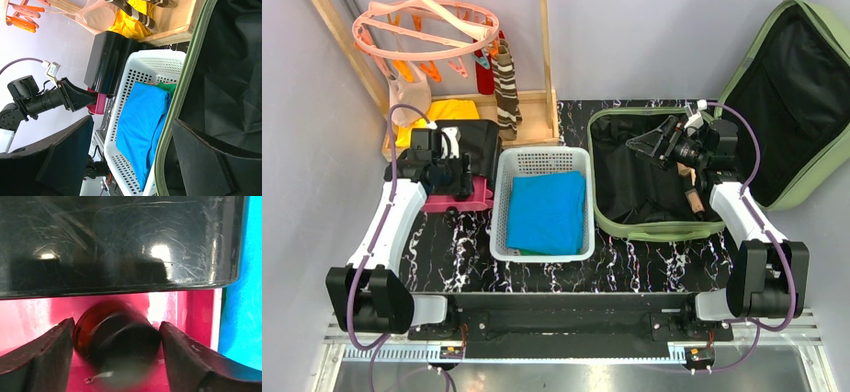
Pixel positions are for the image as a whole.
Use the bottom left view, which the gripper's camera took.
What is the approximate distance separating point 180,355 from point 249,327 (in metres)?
0.150

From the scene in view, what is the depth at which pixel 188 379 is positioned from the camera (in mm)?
96

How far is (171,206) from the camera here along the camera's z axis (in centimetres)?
10.4

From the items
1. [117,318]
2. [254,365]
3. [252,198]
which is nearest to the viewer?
[117,318]

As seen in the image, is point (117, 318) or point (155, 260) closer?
point (155, 260)

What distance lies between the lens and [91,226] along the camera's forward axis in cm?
10.0

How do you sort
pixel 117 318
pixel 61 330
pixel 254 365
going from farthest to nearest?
pixel 254 365 > pixel 117 318 > pixel 61 330

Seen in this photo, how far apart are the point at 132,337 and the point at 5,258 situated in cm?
7.5

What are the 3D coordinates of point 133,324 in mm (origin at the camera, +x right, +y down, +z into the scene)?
(1, 17, 131)

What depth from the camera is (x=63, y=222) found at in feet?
0.319

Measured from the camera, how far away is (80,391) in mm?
160

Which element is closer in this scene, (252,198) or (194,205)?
(194,205)

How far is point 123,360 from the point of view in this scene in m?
0.133

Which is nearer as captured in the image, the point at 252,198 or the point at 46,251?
the point at 46,251

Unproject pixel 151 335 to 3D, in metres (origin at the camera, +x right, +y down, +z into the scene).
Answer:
(0.011, 0.024, 0.135)

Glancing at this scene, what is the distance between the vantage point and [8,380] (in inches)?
2.34

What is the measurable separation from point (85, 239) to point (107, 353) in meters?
0.063

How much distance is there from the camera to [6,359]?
3.04 inches

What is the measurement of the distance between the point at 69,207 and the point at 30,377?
67 mm

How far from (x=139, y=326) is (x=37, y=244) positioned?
6.9 centimetres

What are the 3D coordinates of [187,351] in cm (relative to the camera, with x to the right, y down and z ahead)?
(2.3, 2.4, 9.8)

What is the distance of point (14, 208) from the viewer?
0.305 feet

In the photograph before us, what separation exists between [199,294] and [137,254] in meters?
0.066
